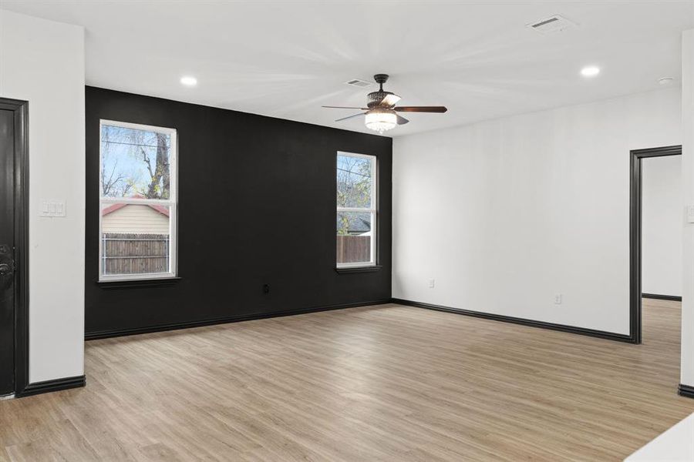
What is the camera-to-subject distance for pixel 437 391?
12.0ft

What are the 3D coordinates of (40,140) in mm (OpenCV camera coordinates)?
(-2136, -631, 3525)

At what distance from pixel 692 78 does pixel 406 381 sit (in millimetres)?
3052

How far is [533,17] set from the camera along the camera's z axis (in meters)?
3.53

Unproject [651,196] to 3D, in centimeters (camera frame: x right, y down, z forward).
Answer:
(547, -62, 907)

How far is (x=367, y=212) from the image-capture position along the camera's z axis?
26.2 ft

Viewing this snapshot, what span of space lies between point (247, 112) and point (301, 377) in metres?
3.77

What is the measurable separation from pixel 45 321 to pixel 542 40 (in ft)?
13.8

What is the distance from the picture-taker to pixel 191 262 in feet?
19.8

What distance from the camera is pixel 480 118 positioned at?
21.9 ft

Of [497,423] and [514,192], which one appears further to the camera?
[514,192]

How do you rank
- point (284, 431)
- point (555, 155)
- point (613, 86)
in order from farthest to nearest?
point (555, 155) > point (613, 86) > point (284, 431)

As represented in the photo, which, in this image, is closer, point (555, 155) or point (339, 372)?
point (339, 372)

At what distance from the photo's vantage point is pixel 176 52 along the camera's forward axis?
427 cm

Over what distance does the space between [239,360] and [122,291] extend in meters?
1.87

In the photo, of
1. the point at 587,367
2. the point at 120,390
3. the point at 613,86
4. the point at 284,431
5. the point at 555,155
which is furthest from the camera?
the point at 555,155

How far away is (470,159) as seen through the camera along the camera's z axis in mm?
7062

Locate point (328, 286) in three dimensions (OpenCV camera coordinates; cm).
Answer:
(-26, 81, 735)

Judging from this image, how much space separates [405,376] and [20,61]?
3.61 metres

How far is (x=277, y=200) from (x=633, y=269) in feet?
14.2

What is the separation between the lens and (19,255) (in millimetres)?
3443

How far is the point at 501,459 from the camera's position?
2.55m

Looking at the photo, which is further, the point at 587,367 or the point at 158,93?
the point at 158,93
